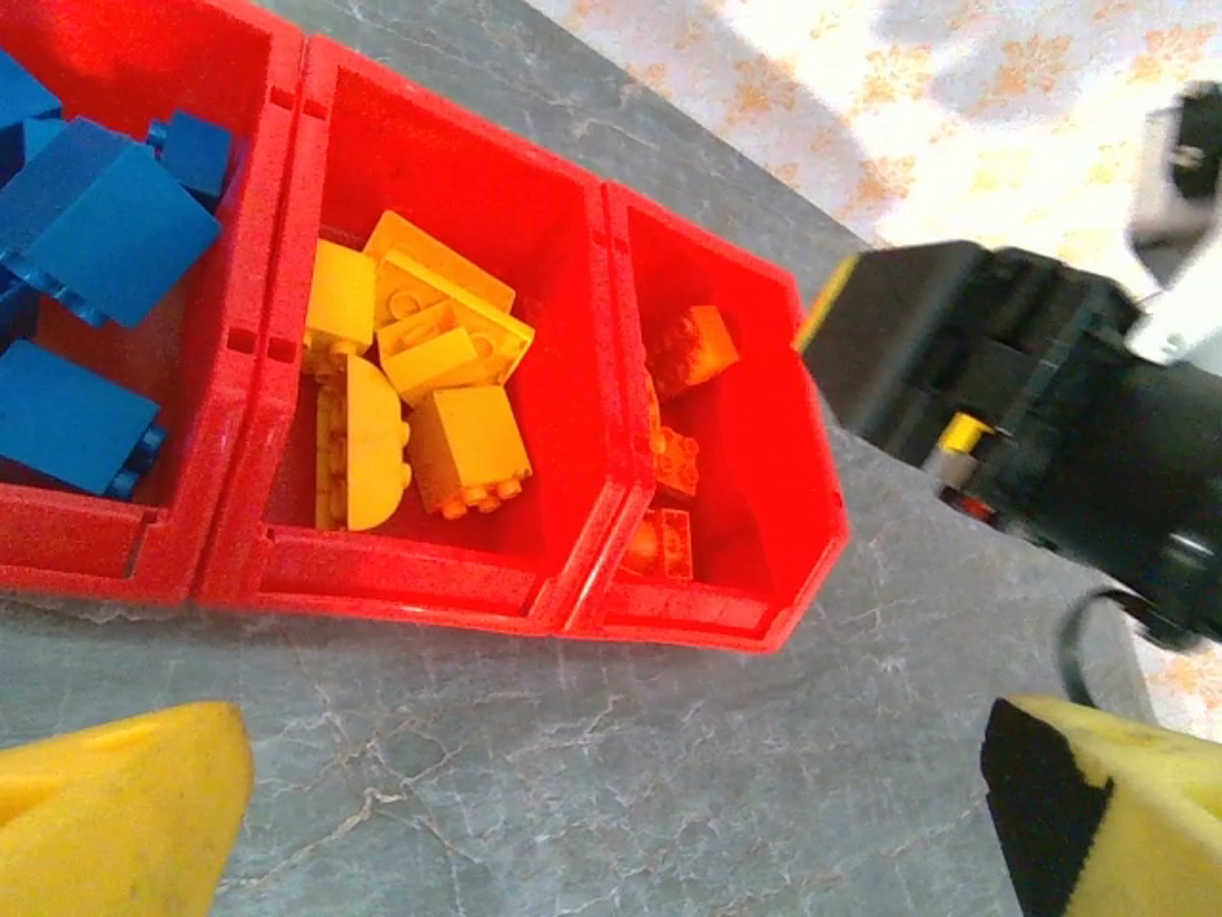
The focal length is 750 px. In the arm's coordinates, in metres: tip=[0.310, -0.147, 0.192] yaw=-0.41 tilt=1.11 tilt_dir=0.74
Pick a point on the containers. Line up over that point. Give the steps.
Containers: at (382, 583)
Spot straight below the gripper: (231, 813)
Gap right in the picture ≈ 0.021 m
Gap up in the picture ≈ 0.065 m
Picture right, in the arm's axes = (cos(yaw), sin(yaw)) = (cos(-0.41), sin(-0.41)) = (0.917, -0.399)
Picture up, in the arm's axes = (-sin(yaw), cos(yaw)) = (0.399, 0.917)
Move = gap right * picture right + gap up * picture up = 0.021 * (0.917, -0.399) + 0.065 * (0.399, 0.917) = (0.045, 0.051) m
Goal = tip + move = (0.310, -0.147) + (0.045, 0.051) = (0.355, -0.096) m
Distance to move = sqrt(0.045^2 + 0.051^2) = 0.068 m
Lined up already (within 0.02 m)? 0.068 >= 0.02, so no
